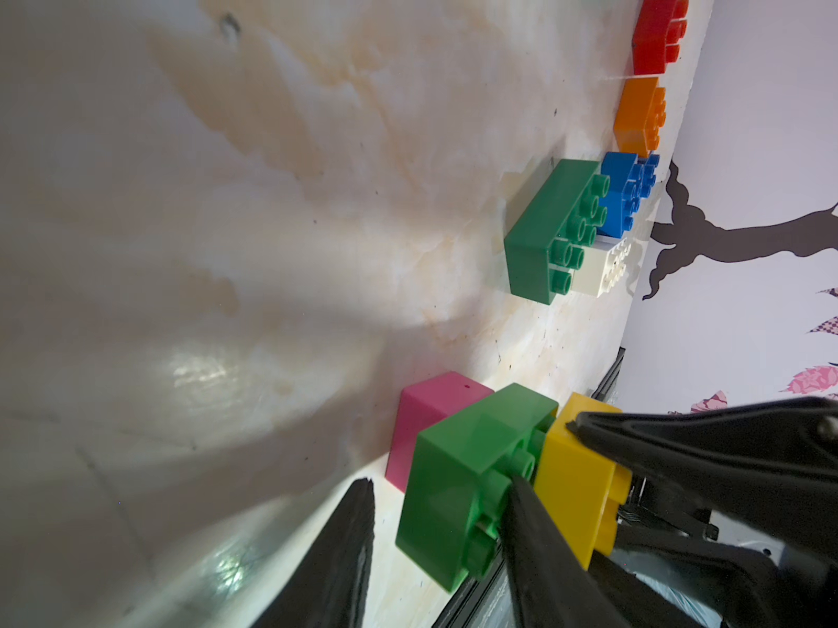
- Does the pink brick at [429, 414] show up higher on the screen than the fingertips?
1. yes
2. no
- 1
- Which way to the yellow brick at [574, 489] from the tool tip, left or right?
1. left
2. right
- 2
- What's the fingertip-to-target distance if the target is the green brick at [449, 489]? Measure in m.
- 0.015 m.
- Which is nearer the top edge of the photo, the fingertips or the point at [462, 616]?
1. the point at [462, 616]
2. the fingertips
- 2
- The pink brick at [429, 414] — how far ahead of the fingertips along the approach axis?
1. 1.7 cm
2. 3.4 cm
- 1
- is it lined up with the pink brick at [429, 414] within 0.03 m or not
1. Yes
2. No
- 1
